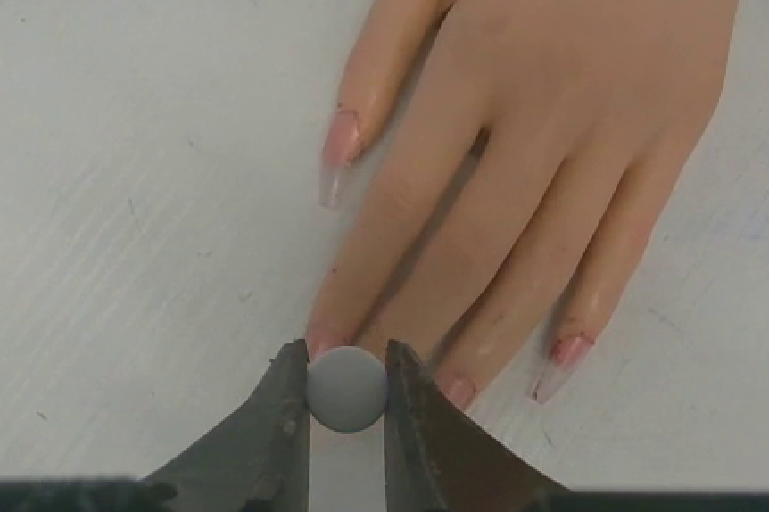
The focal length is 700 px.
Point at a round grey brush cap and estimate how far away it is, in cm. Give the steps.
Position in the image: (345, 377)
Edge pixels: (346, 346), (346, 430)
Span in the image = 430 - 346 = 84 px
Physical span ≈ 1.5 cm
Depth = focal length × physical span / span in the image = 700 × 1.5 / 84 = 12.5 cm
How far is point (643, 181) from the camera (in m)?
0.16
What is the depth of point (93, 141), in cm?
18.9
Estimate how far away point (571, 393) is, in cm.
17.7
